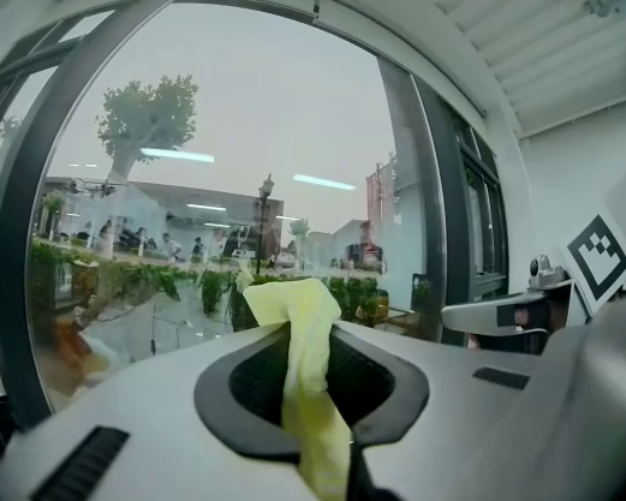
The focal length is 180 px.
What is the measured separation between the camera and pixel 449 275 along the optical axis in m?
0.750

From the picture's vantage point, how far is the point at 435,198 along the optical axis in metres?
0.832

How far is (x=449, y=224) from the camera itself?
2.494 ft

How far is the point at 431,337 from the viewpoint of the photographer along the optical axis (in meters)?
0.781

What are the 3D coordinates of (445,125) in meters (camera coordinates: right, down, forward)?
(0.736, -0.662, 0.738)

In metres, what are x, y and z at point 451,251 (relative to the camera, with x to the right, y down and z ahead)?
(0.654, 0.015, 0.752)

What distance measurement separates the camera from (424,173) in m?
0.889

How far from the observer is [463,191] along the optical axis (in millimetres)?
699

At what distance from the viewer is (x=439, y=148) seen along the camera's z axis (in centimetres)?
78.6

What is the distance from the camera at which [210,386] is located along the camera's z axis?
2.52 inches

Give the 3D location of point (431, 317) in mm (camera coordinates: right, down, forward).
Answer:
(592, 341, 802)

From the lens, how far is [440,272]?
0.796m
